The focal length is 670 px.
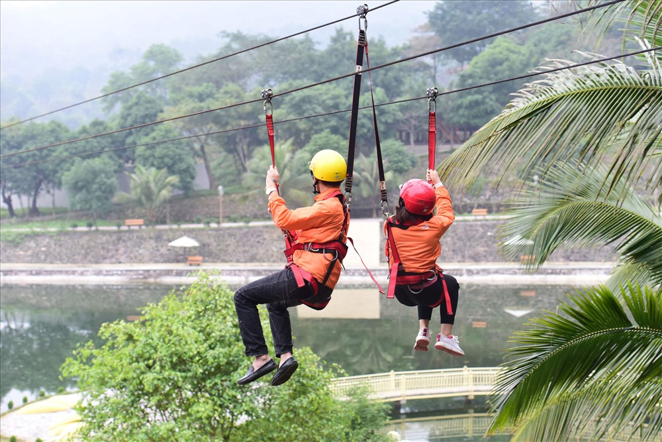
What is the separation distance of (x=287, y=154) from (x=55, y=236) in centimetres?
1388

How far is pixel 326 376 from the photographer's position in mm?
9273

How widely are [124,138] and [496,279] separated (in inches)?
1019

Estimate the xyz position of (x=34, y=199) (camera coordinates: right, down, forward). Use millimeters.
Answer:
(-19106, -1363, 43375)

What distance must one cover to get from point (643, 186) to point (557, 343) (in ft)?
112

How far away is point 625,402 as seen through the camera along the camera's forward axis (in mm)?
3762

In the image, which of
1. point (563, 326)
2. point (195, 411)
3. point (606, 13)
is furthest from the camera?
point (195, 411)

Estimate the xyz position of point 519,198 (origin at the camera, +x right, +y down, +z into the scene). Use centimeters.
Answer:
(156, -19, 558)

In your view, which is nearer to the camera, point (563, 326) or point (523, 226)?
point (563, 326)

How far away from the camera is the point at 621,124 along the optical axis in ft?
11.7

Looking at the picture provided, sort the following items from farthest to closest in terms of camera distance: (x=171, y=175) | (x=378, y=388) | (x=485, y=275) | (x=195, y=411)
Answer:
(x=171, y=175), (x=485, y=275), (x=378, y=388), (x=195, y=411)

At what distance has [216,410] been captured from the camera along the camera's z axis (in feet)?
28.6

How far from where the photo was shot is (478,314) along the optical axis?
2436cm

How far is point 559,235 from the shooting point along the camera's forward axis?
5.18 metres

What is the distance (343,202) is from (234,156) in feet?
137

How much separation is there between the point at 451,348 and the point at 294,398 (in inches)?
205

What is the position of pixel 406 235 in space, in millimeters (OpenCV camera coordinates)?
(453, 87, 4031)

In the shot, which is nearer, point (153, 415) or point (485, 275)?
point (153, 415)

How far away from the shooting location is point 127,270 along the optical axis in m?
33.8

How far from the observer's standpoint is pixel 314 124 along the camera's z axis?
40531mm

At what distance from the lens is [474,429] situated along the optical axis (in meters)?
14.4

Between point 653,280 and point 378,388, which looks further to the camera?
point 378,388

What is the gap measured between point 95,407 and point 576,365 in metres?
6.84
